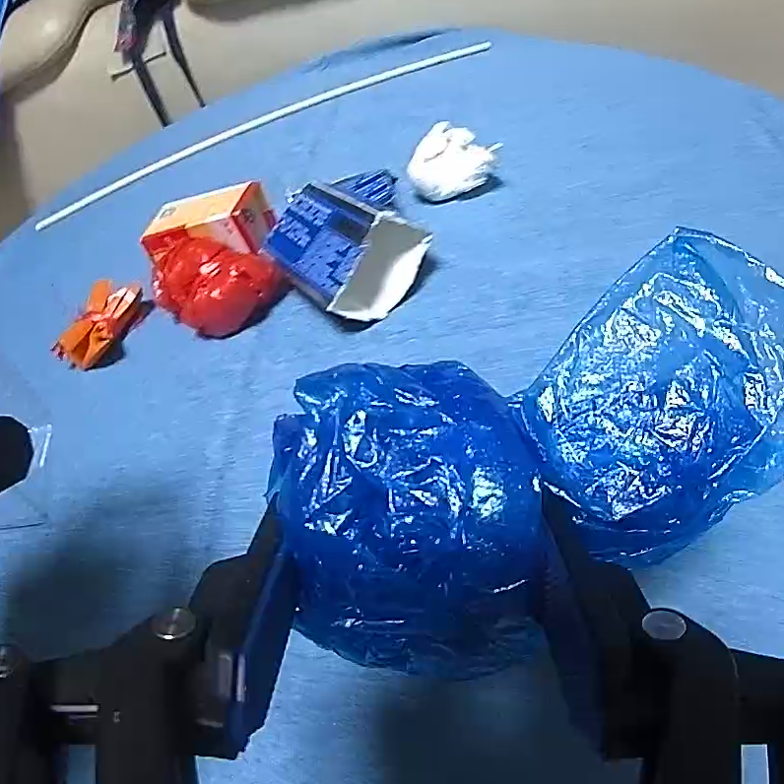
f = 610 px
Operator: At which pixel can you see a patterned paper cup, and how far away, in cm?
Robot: not in this picture
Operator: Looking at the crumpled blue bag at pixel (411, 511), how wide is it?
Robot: approx. 4.6 cm
